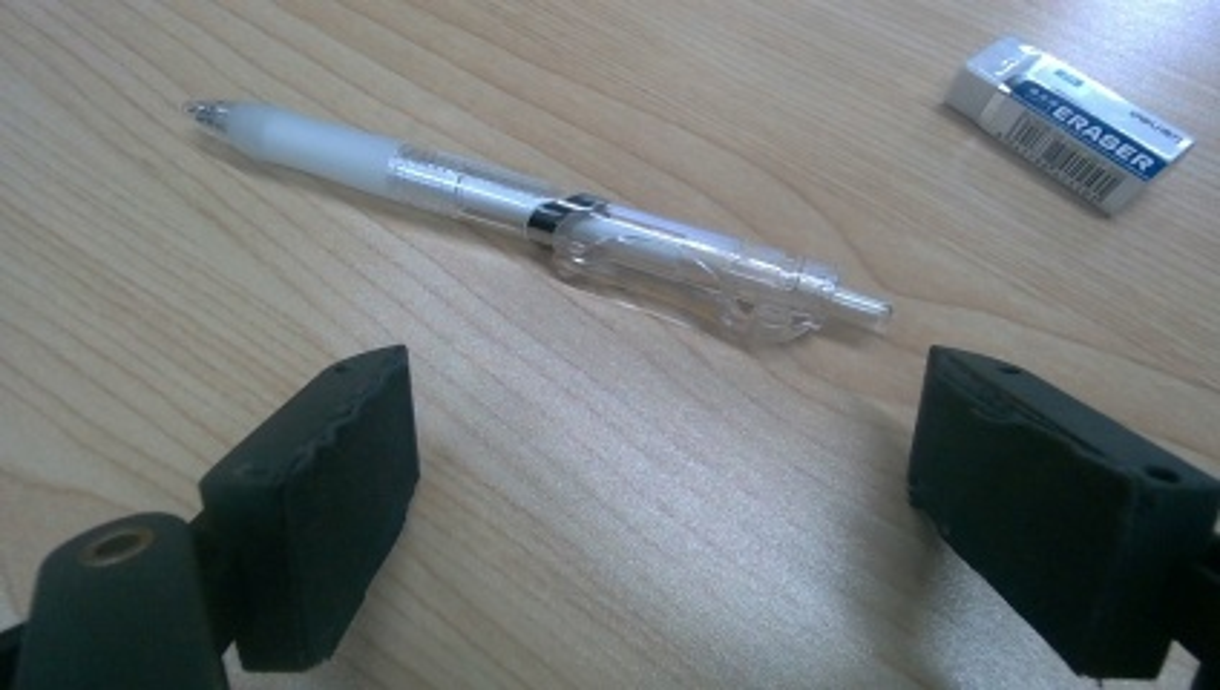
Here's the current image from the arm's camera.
Let me know the length of the eraser at (1074,127).
A: 27 millimetres
B: 17 millimetres
C: 42 millimetres

C

Straight-line distance, the eraser at (1074,127) to the pen at (533,217)?
A: 181 millimetres
B: 110 millimetres
C: 493 millimetres
D: 299 millimetres

B

